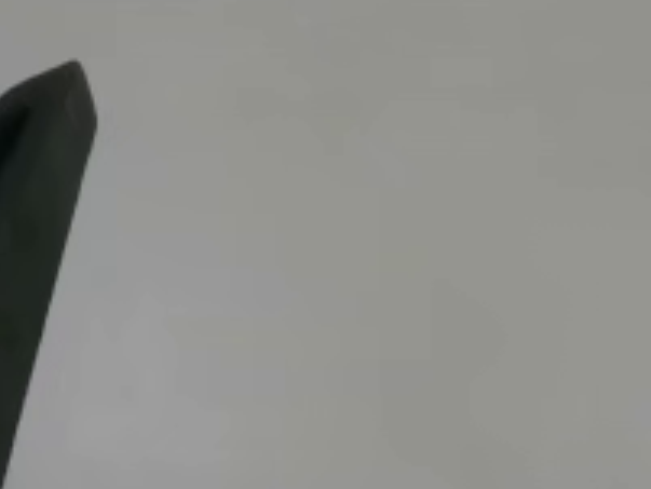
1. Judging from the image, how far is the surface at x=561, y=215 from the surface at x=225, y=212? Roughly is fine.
10 cm
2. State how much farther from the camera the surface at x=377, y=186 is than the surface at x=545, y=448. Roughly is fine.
6 cm
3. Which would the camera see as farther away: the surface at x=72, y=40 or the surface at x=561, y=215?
the surface at x=72, y=40
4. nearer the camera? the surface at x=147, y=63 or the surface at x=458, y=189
the surface at x=458, y=189
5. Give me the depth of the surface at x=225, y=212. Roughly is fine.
31 cm
